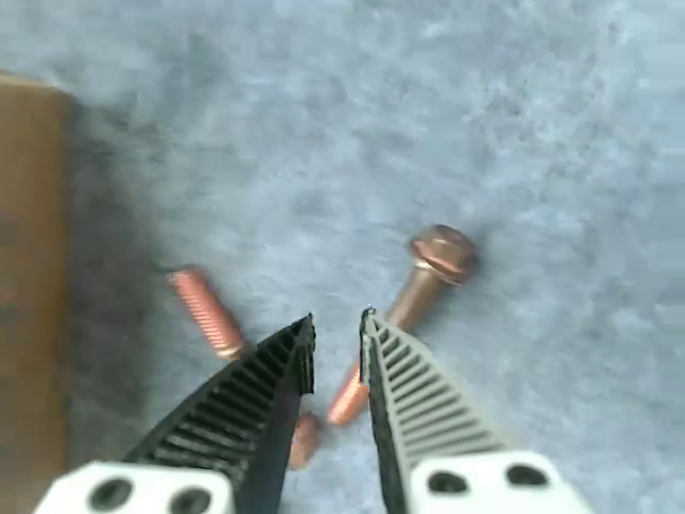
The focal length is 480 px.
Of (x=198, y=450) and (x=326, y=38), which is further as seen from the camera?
(x=326, y=38)

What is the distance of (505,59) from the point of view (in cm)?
12.6

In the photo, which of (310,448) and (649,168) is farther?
(310,448)

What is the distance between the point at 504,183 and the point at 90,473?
0.117 metres

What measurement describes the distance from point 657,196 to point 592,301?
0.112ft

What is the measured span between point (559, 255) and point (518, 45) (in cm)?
5.9

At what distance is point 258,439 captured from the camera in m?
0.088

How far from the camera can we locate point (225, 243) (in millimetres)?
150

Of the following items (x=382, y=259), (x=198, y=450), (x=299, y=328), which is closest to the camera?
(x=198, y=450)

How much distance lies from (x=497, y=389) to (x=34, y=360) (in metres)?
0.145

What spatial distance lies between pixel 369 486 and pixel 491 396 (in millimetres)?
56

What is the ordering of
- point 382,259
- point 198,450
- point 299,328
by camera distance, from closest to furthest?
point 198,450 < point 299,328 < point 382,259

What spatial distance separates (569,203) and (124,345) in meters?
0.147

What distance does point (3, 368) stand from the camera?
0.135 metres

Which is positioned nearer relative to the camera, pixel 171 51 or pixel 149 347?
pixel 171 51

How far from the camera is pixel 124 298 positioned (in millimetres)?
159

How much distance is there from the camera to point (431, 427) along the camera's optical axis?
86 mm

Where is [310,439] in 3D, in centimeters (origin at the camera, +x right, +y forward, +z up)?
(-1.0, 15.9, -6.0)

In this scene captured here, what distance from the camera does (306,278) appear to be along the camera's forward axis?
0.150 m

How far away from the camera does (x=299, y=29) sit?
0.129 metres

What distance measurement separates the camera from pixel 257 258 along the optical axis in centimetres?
15.0

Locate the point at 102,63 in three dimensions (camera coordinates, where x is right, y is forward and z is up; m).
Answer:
(-0.068, 0.137, 0.055)

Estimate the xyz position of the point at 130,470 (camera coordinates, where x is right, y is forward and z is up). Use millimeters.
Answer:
(-33, 76, -33)
